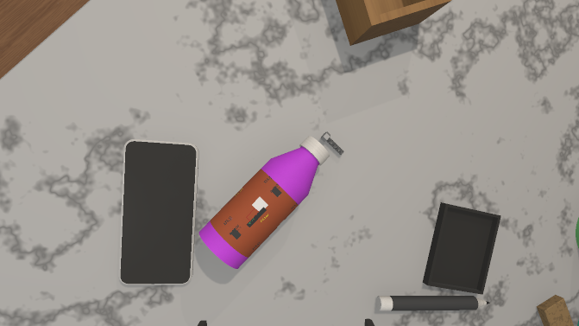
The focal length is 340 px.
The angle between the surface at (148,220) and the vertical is 90 degrees.
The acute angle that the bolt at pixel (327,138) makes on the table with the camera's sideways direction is 43 degrees.
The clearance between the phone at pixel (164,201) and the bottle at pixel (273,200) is 1.1 cm.
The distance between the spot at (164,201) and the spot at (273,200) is 11.2 cm.
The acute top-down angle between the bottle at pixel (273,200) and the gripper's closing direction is 46 degrees.
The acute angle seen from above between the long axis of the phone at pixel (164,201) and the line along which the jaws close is 87 degrees.
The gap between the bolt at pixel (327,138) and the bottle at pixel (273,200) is 1.3 cm.
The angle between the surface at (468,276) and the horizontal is 0 degrees.
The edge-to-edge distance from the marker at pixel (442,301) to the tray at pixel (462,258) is 0.4 cm.
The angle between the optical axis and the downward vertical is 10 degrees.
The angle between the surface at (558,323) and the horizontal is 0 degrees.
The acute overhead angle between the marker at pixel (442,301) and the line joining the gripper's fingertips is 4 degrees.
